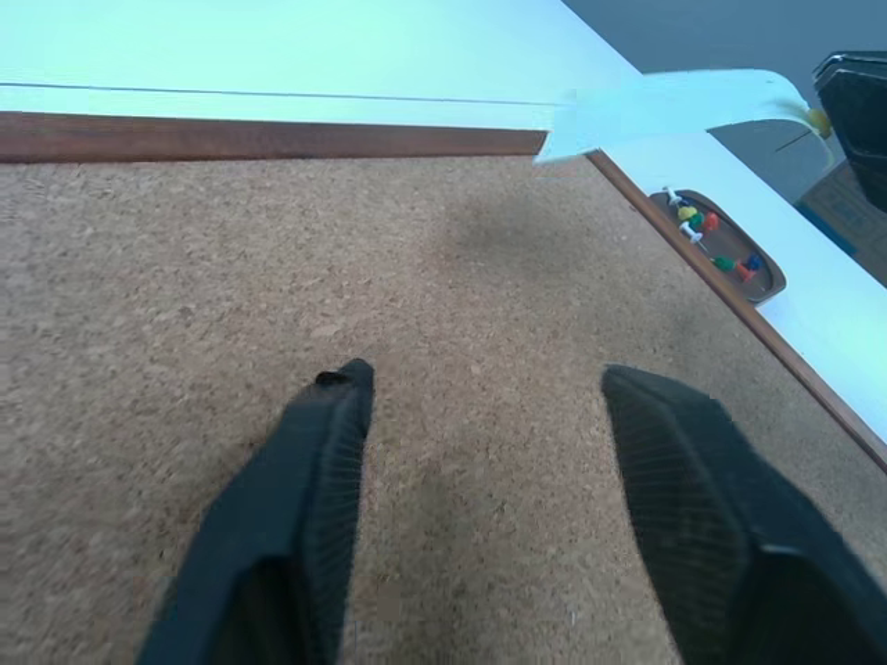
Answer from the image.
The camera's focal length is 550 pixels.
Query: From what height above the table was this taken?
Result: 128 millimetres.
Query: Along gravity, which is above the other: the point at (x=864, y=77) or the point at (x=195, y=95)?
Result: The point at (x=864, y=77).
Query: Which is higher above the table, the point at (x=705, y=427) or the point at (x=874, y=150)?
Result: The point at (x=874, y=150).
